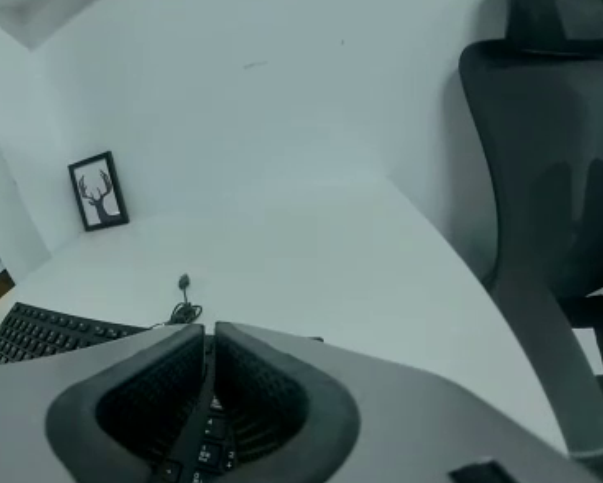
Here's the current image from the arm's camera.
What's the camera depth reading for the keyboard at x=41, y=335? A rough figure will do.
Around 0.20 m.
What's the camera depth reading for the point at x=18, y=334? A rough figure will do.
Around 0.19 m.
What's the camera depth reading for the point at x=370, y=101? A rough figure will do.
Around 0.46 m.
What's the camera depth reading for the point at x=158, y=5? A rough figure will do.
Around 0.31 m.
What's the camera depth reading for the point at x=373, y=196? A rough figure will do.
Around 0.47 m.
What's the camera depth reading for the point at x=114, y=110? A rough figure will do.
Around 0.41 m.
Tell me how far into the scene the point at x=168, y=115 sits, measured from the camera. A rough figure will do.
0.44 m.
